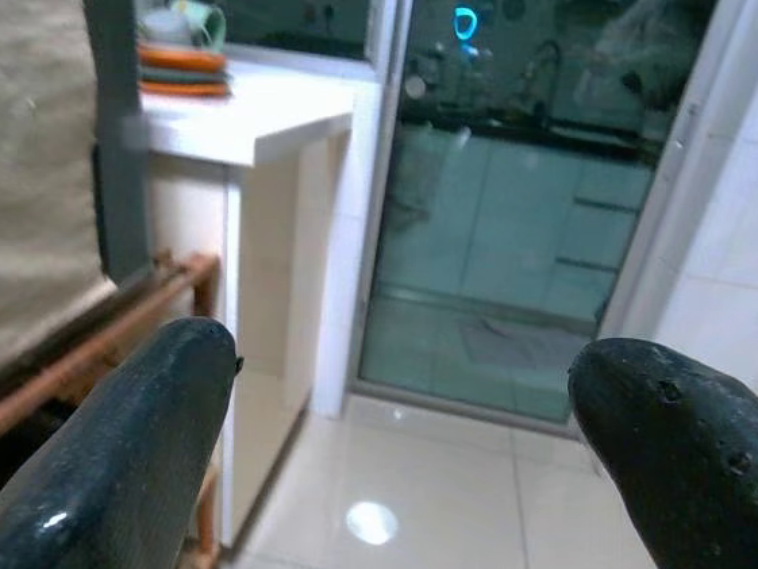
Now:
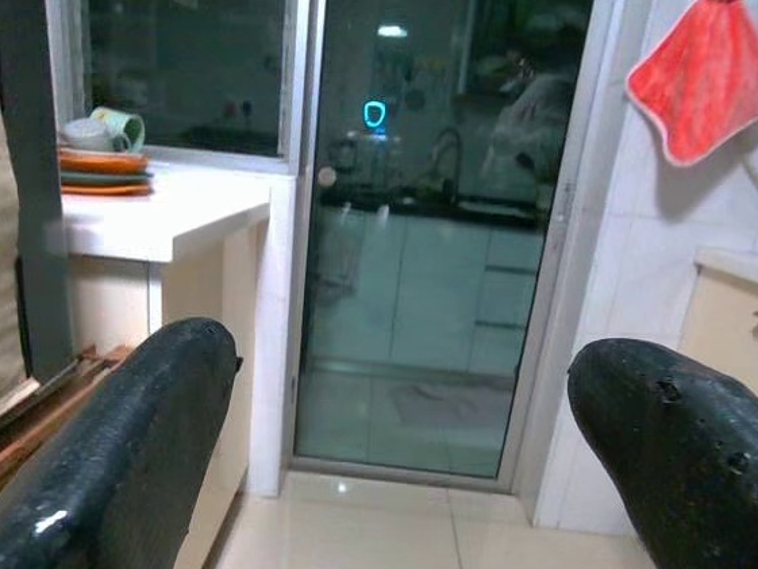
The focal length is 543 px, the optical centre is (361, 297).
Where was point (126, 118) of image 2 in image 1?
[206, 11]
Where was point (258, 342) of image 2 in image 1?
[330, 263]
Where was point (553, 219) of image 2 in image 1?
[670, 146]
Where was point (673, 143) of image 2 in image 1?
out of view
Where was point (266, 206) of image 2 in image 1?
[349, 115]
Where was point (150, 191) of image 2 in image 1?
[229, 93]
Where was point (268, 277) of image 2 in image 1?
[345, 199]
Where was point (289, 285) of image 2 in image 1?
[368, 209]
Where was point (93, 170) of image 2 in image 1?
[173, 67]
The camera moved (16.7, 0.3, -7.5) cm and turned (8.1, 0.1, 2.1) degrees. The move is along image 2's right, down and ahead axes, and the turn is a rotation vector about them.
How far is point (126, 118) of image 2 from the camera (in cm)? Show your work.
Match in image 1: (206, 11)
Lens distortion: small
Corrected for the turn = (206, 11) rotated by (-8.1, -0.1, -2.1) degrees = (206, 108)
Disparity in x = 206 - 126 = 80 px
Pixels from centre = 206 - 361 = -155 px
Depth = (focal length * move right - pixels from centre * move ahead) / disparity = (543 * 16.7 - (-155) * (-7.5)) / 80 = (9068.1 - 1162.5) / 80 = 7905.6 / 80 = 98.8 cm
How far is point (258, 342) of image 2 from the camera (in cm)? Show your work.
Match in image 1: (330, 263)
Lens distortion: small
Corrected for the turn = (330, 263) rotated by (-8.1, -0.1, -2.1) degrees = (329, 341)
Disparity in x = 329 - 258 = 71 px
Pixels from centre = 329 - 361 = -32 px
Depth = (focal length * move right - pixels from centre * move ahead) / disparity = (543 * 16.7 - (-32) * (-7.5)) / 71 = (9068.1 - 240) / 71 = 8828.1 / 71 = 124.3 cm
